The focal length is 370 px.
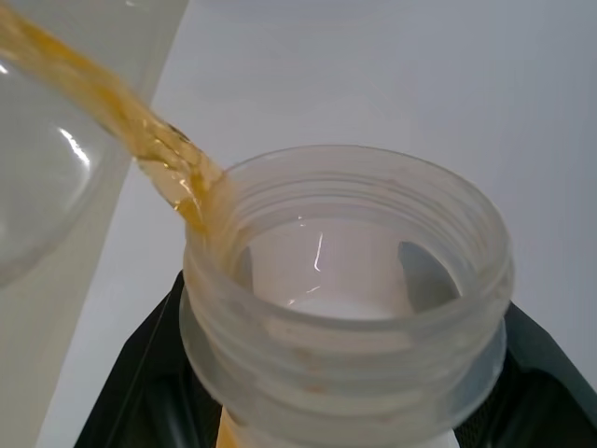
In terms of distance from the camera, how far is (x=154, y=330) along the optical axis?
68mm

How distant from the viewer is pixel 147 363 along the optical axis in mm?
62

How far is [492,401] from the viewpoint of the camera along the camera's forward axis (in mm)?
68

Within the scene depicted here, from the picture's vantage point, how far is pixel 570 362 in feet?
0.210

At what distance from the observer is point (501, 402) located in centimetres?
6.7

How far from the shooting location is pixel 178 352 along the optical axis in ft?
0.211
